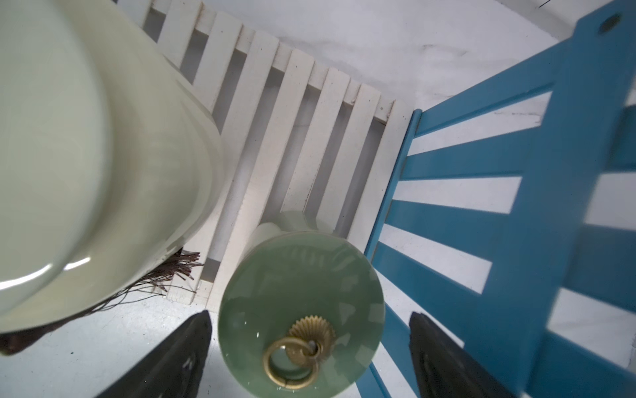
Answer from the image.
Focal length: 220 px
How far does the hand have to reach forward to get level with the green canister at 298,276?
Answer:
8 mm
